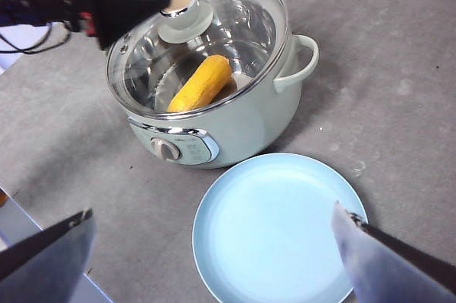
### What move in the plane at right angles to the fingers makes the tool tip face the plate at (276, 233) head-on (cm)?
In the plane perpendicular to the gripper's axis, the tool must move to align with the plate at (276, 233) by 7.1 cm to the right and 16.8 cm down.

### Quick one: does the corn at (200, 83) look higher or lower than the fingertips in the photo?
The corn at (200, 83) is higher in the photo.

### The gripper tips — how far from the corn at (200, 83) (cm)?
The Euclidean distance from the gripper fingertips to the corn at (200, 83) is 35.0 cm.

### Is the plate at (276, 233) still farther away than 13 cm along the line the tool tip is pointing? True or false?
True

